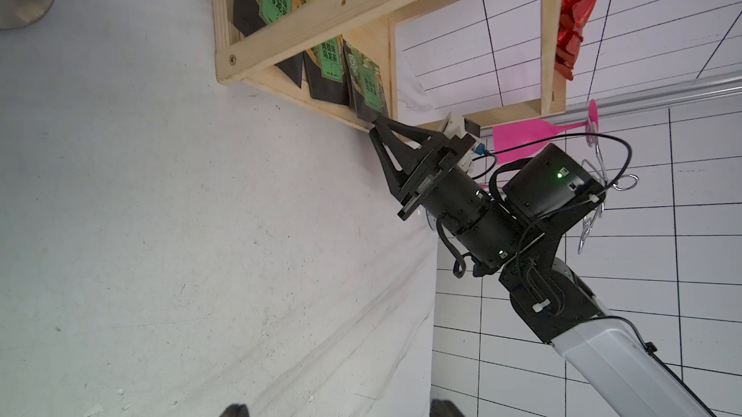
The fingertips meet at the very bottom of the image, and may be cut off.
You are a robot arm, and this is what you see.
Measured along the approach axis, the fingertips are short of the utensil seen at (22, 4) by 10.6 centimeters.
The sideways and vertical offset from the gripper's axis to the utensil seen at (22, 4) is 14.1 centimeters to the left and 11.8 centimeters up.
